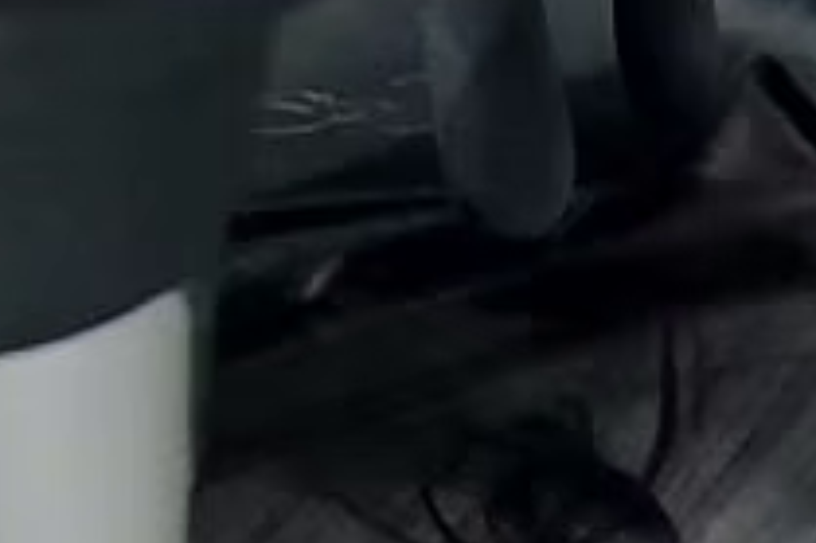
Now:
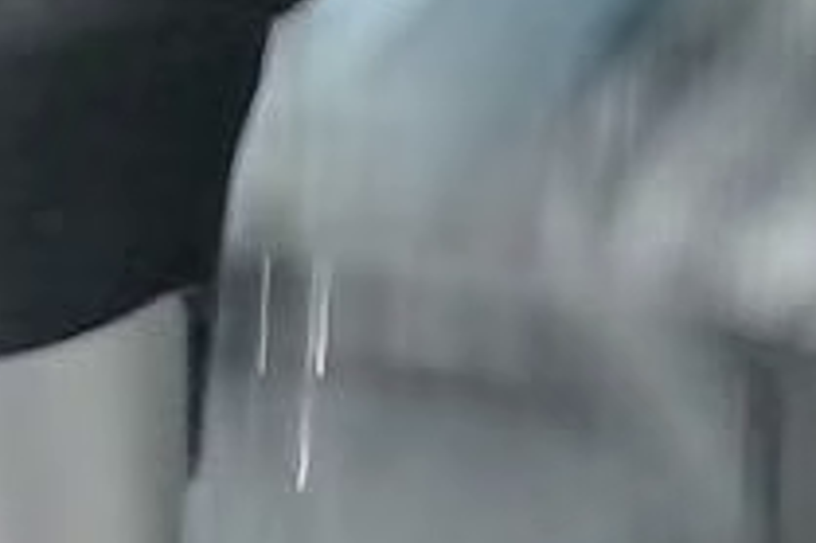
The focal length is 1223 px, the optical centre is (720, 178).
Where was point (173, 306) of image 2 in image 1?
on the gripper
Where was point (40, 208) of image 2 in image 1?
on the gripper
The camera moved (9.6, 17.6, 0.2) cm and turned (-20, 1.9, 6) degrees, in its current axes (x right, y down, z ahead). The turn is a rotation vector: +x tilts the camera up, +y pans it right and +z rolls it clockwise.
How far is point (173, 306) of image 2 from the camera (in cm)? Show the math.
Match in image 1: it moves with the camera, so can't triangulate
Depth ≈ 6.5 cm
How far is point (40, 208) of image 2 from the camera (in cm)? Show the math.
Match in image 1: it moves with the camera, so can't triangulate
Depth ≈ 5.5 cm
